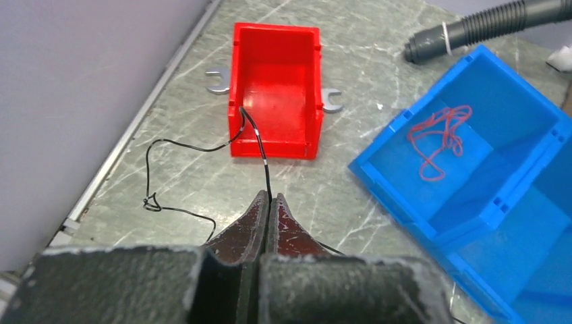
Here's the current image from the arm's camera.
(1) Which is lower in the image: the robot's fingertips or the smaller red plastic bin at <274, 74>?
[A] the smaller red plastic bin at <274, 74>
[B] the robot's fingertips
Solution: B
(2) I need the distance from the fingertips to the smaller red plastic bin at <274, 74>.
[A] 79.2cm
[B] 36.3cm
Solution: B
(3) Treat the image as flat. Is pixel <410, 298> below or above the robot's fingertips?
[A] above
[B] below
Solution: B
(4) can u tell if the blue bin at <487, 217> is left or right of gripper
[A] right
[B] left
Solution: A
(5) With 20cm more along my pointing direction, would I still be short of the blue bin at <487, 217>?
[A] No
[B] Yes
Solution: A
